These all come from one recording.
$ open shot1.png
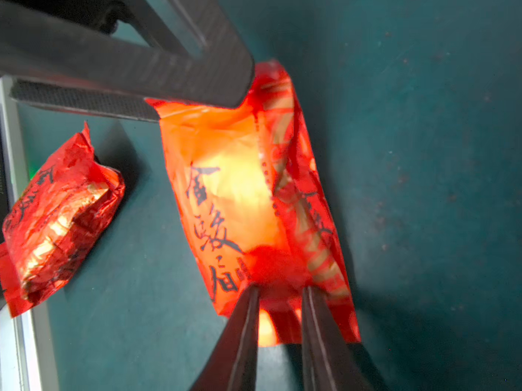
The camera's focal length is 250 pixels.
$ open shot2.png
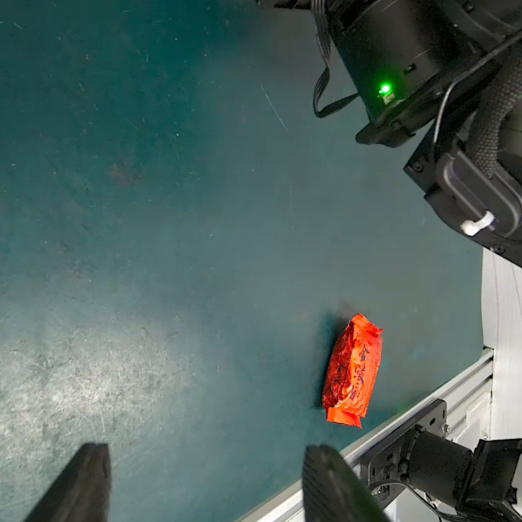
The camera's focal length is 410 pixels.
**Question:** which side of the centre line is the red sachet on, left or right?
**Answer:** right

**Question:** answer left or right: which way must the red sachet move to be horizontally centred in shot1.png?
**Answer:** right

